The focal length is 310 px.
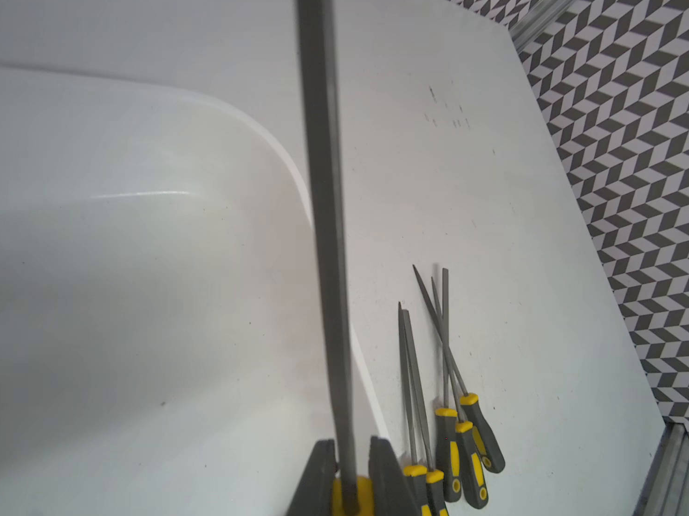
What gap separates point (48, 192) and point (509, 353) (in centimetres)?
41.2

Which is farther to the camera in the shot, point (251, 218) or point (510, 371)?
point (510, 371)

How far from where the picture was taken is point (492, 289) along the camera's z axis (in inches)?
14.66

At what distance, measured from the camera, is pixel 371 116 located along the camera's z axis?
0.34 meters

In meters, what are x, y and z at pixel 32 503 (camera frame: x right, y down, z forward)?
(-0.134, 0.098, 0.124)

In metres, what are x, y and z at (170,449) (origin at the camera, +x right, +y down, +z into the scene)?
(-0.091, 0.094, 0.156)

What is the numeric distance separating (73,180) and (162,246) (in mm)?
51

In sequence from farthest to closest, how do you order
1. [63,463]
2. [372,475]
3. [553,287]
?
[553,287]
[63,463]
[372,475]

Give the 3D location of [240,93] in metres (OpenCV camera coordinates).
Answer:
(-0.085, -0.125, 0.250)

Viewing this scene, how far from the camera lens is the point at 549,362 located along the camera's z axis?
0.40 m

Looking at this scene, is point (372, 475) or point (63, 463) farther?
point (63, 463)

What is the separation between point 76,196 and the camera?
0.16m

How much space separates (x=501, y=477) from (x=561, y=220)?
40.0 centimetres

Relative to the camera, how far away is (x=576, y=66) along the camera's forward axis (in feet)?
2.00

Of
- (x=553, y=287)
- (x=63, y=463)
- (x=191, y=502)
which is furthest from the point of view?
(x=553, y=287)

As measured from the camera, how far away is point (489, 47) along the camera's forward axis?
0.58 meters

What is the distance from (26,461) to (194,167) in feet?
0.50

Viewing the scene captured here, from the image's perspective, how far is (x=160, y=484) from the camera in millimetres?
150

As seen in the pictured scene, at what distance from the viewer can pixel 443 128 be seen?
16.27 inches

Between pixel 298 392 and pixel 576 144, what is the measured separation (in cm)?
70.2

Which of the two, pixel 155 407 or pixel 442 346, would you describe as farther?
pixel 442 346

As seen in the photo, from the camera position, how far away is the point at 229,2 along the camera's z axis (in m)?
0.27

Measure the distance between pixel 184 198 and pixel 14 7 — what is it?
140 mm
